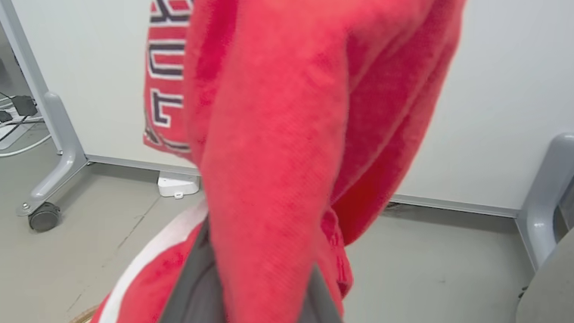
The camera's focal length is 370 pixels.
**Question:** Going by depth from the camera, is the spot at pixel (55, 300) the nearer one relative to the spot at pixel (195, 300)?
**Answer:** No

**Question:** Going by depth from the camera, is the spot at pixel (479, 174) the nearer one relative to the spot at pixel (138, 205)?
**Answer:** Yes

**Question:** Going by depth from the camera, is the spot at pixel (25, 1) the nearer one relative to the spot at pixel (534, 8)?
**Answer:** No

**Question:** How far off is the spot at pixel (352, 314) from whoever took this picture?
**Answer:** The depth is 597 millimeters.

